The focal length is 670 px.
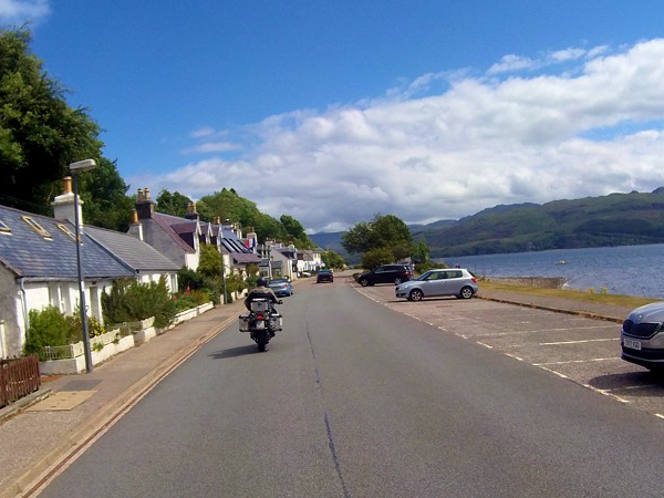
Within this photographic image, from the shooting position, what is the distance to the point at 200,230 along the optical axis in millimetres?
55503

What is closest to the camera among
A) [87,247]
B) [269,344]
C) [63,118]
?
[269,344]

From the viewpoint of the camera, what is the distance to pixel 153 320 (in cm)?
2332

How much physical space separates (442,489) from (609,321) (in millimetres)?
15066

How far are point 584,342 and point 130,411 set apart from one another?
986 centimetres

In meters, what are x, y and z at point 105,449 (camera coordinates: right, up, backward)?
(-2.76, -2.45, -8.32)

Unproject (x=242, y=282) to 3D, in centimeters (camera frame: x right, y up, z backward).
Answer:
(-701, -267, -5346)

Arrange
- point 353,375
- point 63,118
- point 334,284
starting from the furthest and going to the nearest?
point 334,284 → point 63,118 → point 353,375

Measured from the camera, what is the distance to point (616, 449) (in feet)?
21.6

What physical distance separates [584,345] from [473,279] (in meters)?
21.9

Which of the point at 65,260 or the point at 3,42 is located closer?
the point at 65,260

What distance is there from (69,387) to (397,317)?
14678 mm

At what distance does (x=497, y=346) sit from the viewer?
15196 millimetres

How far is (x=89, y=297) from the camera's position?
20959 mm

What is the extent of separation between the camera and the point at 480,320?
22260mm

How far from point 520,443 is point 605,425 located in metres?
1.30

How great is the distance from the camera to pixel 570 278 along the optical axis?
71705 millimetres

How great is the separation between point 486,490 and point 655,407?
3.97m

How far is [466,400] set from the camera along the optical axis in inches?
371

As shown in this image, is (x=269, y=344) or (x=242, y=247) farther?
(x=242, y=247)

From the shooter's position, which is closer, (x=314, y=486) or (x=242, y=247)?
(x=314, y=486)

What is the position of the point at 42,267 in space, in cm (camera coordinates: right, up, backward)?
(-741, -47, -1753)

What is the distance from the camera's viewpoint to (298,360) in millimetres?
15002
